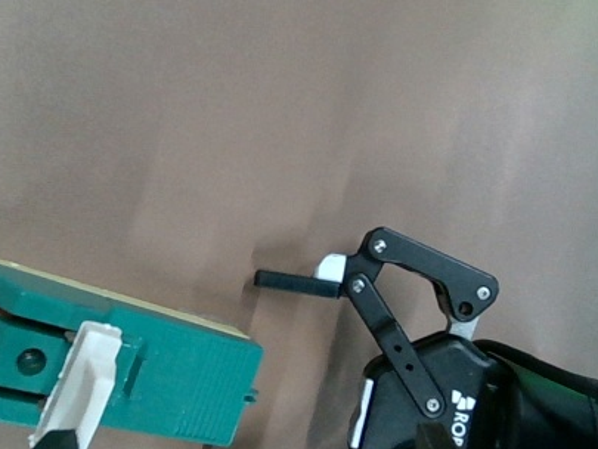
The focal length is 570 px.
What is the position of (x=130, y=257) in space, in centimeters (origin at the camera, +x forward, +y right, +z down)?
(23.4, -7.0, 1.4)

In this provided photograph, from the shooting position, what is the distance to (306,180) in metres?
0.275

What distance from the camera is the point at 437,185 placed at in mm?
318

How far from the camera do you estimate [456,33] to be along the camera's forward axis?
0.314 metres

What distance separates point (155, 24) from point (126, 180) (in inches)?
2.55

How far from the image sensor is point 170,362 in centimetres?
21.6

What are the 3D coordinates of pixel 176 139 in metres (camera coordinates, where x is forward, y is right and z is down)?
(0.240, -0.052, -0.036)

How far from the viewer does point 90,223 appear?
22.5 centimetres

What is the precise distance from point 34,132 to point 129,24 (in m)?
0.057

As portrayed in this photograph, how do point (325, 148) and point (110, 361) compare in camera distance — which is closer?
point (110, 361)

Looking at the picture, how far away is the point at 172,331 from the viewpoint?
215 millimetres

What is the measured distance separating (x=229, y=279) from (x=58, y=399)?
10.5 centimetres

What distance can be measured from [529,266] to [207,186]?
0.225 metres

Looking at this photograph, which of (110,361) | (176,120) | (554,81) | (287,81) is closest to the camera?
(110,361)

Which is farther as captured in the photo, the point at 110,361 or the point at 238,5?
the point at 238,5

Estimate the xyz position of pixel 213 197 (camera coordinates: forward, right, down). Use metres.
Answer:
(0.251, -0.038, -0.012)

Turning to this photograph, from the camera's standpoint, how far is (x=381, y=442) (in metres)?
0.235

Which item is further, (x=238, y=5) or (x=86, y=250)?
(x=238, y=5)

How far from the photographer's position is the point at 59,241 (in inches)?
8.65

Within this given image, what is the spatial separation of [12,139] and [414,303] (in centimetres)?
21.7

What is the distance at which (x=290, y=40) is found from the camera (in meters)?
0.262

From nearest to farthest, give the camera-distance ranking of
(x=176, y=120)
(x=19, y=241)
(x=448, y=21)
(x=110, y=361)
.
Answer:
(x=110, y=361), (x=19, y=241), (x=176, y=120), (x=448, y=21)

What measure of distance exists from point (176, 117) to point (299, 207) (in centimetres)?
7.2
